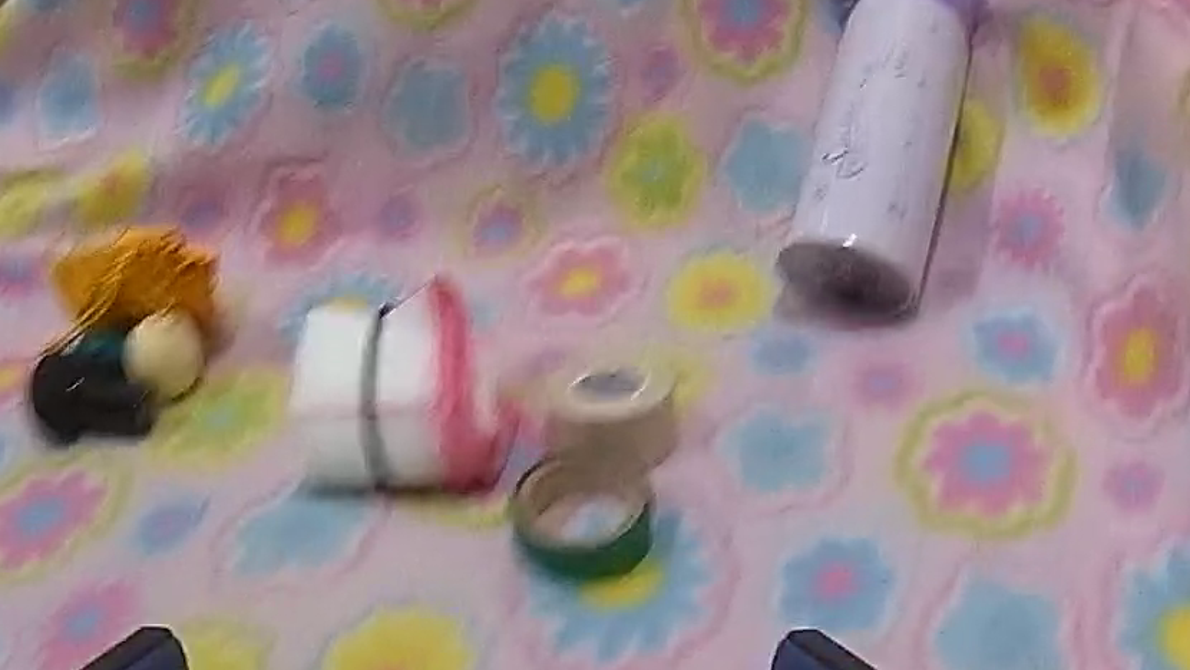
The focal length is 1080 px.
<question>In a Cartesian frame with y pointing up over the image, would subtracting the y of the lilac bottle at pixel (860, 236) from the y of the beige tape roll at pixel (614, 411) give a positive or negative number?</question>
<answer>negative</answer>
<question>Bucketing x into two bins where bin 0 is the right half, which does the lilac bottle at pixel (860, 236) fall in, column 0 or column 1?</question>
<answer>column 0</answer>
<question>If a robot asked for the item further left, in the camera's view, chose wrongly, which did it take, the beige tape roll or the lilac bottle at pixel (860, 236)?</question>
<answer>the lilac bottle</answer>
